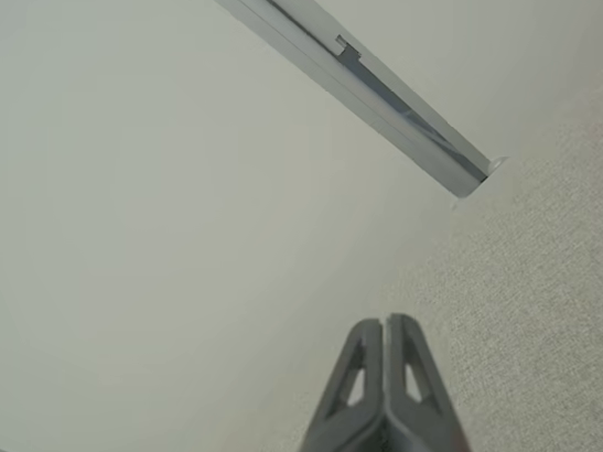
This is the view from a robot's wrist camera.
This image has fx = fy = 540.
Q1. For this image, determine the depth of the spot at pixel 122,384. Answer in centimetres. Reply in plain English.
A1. The depth of the spot at pixel 122,384 is 99.1 centimetres.

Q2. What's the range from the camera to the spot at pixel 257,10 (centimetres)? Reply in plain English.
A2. The distance between the lens and the spot at pixel 257,10 is 69.5 centimetres.

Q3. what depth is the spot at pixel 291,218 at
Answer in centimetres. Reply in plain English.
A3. The z-distance from the camera to the spot at pixel 291,218 is 80.6 centimetres.

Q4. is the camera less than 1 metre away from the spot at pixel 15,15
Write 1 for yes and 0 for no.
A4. 1

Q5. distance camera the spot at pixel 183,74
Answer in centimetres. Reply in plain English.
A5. The spot at pixel 183,74 has a depth from the camera of 73.6 centimetres.

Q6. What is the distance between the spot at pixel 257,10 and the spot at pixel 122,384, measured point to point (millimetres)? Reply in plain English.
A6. Between the spot at pixel 257,10 and the spot at pixel 122,384, the distance is 670 millimetres.

